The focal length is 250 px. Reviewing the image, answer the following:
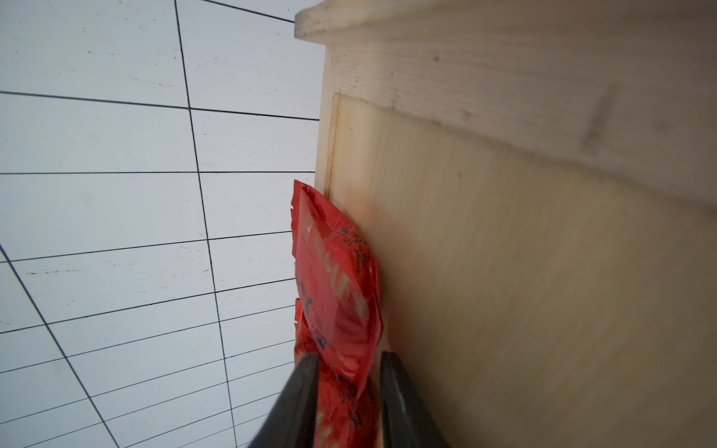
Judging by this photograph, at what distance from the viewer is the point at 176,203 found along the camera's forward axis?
265mm

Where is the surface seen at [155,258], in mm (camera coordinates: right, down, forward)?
(-217, 36, 282)

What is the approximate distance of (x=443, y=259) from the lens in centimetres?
7.3

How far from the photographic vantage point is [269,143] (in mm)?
277

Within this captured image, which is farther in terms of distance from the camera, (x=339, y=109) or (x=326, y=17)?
(x=339, y=109)

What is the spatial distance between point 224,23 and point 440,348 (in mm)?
280

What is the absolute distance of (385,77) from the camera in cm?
8.7

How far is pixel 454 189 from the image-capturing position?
6.7cm

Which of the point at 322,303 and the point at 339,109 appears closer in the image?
the point at 322,303

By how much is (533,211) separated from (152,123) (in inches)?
11.47

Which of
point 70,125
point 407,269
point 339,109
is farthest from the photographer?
point 70,125

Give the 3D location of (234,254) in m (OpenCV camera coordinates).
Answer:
(-0.145, 0.035, 0.320)

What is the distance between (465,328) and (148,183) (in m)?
0.30

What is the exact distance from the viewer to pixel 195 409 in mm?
422

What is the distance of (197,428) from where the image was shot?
1.468 feet

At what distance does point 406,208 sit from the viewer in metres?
0.09

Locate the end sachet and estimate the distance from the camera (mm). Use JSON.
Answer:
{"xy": [334, 271], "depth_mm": 95}

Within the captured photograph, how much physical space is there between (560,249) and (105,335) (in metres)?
0.43
